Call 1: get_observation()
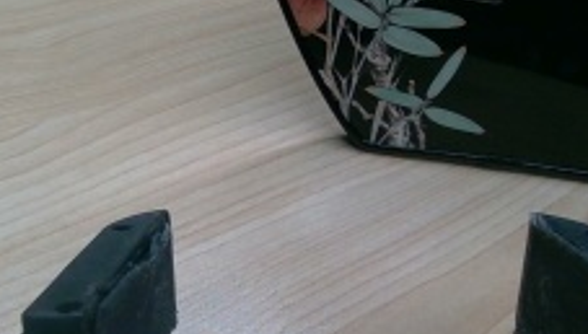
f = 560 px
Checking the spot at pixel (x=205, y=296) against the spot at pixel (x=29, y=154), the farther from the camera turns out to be the spot at pixel (x=29, y=154).
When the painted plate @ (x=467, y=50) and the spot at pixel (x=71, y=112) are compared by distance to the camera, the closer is the painted plate @ (x=467, y=50).
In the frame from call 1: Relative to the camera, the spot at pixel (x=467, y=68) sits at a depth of 17.3 cm.
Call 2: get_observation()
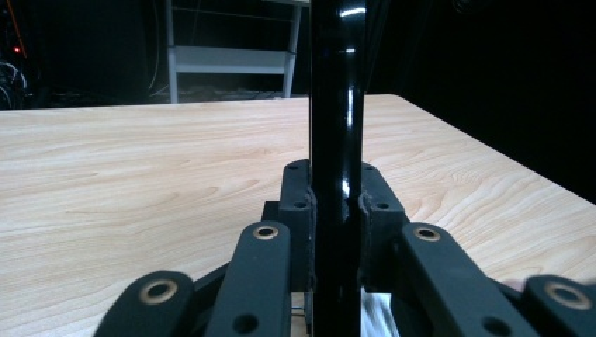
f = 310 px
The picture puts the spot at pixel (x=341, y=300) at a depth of 8.7 cm.
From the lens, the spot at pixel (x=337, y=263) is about 8.5 cm away.
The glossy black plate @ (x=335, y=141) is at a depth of 8.1 cm.
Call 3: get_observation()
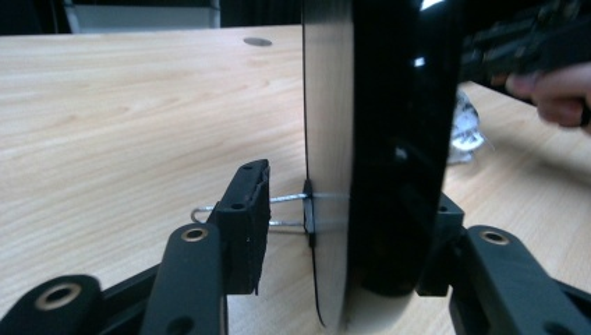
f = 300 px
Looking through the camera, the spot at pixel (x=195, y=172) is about 22.6 cm away.
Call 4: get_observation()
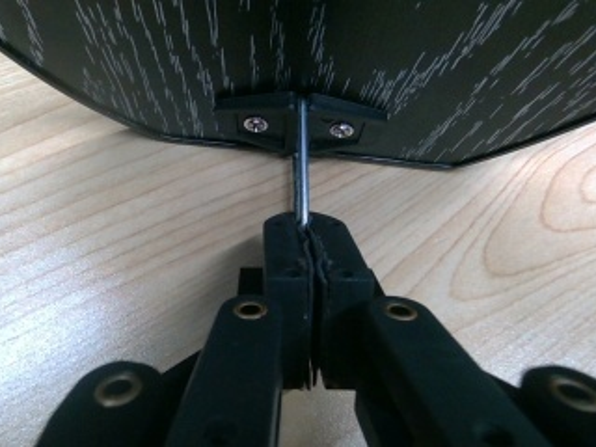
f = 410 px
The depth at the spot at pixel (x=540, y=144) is 15.6 cm.
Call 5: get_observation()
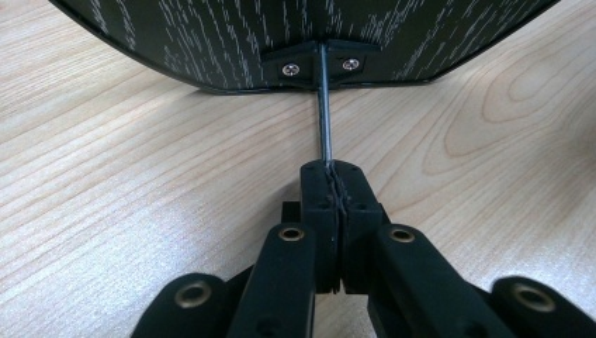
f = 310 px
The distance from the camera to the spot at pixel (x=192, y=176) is 11.8 cm.
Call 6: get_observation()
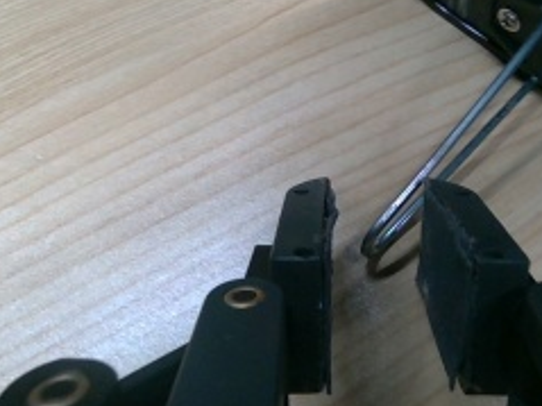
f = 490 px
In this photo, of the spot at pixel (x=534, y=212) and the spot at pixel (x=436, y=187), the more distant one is the spot at pixel (x=534, y=212).
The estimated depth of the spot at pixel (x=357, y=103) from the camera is 13.4 cm.
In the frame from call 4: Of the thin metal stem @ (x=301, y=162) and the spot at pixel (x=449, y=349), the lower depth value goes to the spot at pixel (x=449, y=349).
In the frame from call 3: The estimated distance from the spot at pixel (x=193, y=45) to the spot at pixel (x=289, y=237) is 38.1 cm.
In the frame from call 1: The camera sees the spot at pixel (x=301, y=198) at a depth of 17.9 cm.
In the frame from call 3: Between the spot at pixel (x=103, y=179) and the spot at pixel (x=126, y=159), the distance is 2.4 cm.
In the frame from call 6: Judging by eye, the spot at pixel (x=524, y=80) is 12.8 cm from the camera.
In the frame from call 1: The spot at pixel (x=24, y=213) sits 16.5 cm from the camera.
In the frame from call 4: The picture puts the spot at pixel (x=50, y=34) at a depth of 8.4 cm.
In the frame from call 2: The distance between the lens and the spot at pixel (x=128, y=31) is 134.7 cm.
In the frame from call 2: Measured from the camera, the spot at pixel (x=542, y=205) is 42.9 cm away.
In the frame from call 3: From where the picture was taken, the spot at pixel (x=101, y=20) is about 142.7 cm away.
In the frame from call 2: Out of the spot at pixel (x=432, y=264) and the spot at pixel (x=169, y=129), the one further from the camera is the spot at pixel (x=169, y=129).
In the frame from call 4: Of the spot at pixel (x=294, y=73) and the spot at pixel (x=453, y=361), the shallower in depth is the spot at pixel (x=453, y=361).
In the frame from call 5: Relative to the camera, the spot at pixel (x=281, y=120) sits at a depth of 13.3 cm.
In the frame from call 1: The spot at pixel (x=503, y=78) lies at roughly 17.3 cm from the camera.
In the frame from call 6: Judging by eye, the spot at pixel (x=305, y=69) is 14.2 cm from the camera.
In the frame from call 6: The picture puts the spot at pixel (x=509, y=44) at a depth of 12.5 cm.
